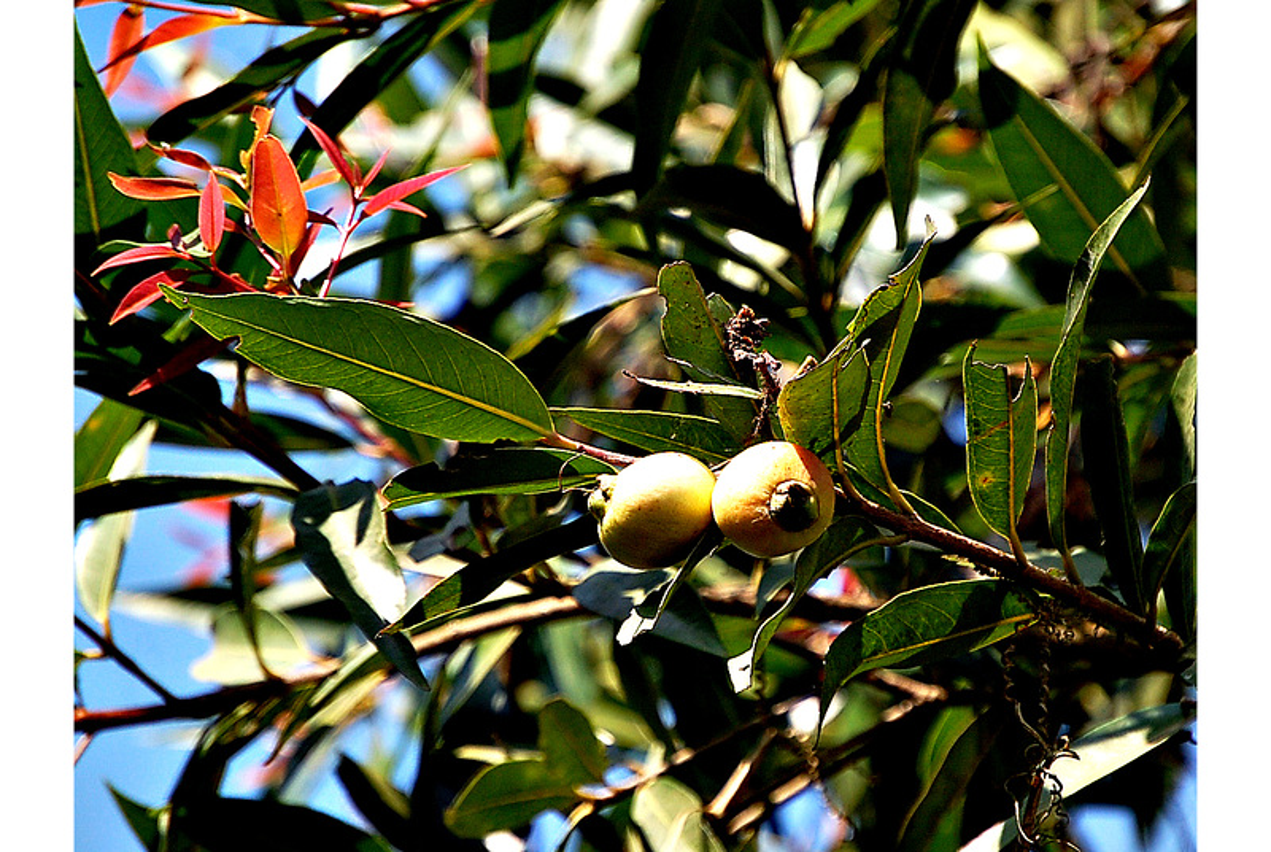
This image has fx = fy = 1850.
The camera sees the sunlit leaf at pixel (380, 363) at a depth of 60.8 cm.
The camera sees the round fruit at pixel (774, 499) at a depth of 56.4 cm.
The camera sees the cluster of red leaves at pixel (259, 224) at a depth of 66.4 cm.
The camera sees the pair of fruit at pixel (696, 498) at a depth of 58.3 cm.
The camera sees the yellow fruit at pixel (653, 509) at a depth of 57.7 cm.
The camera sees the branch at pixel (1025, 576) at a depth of 64.8 cm.
